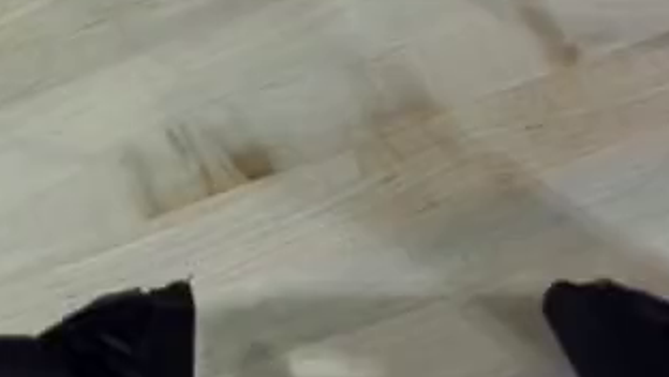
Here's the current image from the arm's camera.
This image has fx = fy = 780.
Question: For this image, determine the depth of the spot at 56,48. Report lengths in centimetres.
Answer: ~43.2 cm

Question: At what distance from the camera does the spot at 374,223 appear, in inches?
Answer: ~16.2 in

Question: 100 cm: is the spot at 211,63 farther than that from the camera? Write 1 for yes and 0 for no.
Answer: 0

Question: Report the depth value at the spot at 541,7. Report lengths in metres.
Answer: ~0.438 m

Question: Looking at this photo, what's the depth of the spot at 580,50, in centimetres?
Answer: ~43.3 cm

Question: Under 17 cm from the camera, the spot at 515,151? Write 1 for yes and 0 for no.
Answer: 0

